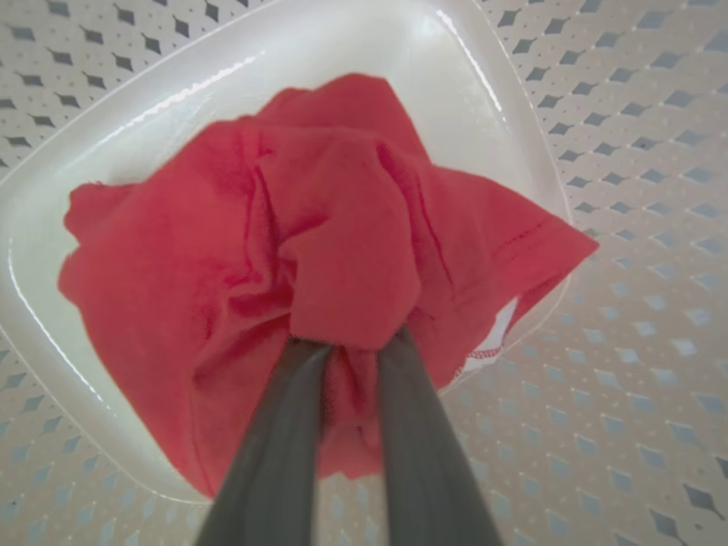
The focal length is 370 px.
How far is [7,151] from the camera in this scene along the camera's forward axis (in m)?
0.14

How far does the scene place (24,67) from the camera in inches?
4.45

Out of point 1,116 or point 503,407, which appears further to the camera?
point 503,407

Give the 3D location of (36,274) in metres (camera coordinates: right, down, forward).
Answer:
(-0.154, 0.001, 0.170)

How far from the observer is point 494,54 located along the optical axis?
16.5 centimetres

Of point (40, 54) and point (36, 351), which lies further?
point (36, 351)

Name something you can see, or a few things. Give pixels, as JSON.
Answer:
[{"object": "red garment", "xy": [180, 288]}]

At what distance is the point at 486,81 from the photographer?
6.84 inches

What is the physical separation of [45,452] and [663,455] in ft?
0.78

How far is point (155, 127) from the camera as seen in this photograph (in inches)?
6.60

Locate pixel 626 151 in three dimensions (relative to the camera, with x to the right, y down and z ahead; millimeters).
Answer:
(102, -48, 144)

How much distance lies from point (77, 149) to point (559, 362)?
24.2 cm

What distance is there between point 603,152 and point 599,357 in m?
0.09

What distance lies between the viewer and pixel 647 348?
5.92 inches

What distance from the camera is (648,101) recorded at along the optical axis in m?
0.13

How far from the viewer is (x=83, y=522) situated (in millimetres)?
151

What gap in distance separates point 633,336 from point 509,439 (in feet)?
0.22
